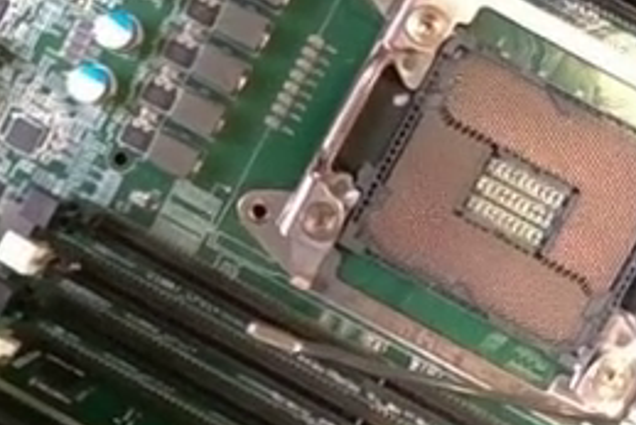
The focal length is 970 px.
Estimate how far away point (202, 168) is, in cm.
21.3
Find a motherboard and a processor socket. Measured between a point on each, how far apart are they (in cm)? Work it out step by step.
Motherboard: at (563, 264), depth ≈ 20.7 cm
Processor socket: at (509, 197), depth ≈ 20.8 cm
Offset in the image plane ≈ 1.8 cm
Depth offset = 20.8 − 20.7 = 0.1 cm
Total distance = √(offset in the image plane² + depth offset²) = √(1.8² + 0.1²) = 1.8 cm
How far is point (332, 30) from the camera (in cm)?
20.9
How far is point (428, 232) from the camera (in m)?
0.208
